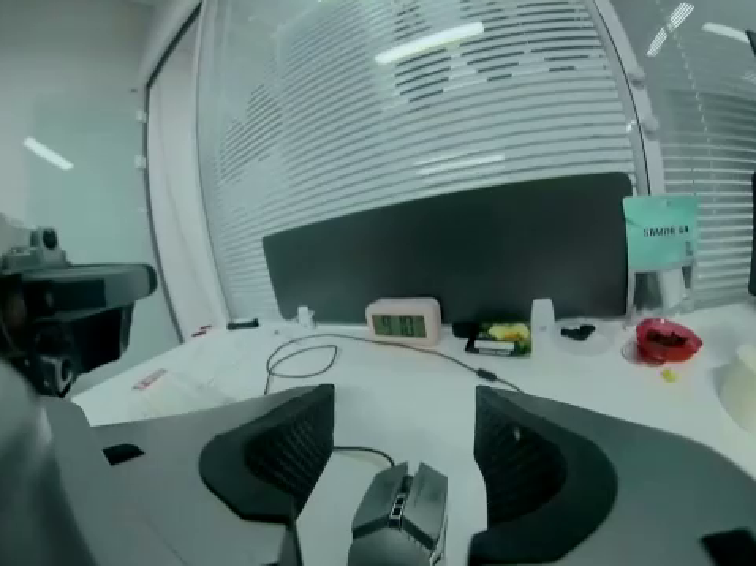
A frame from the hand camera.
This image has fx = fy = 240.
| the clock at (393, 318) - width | 79 mm. |
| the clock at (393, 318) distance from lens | 426 mm. |
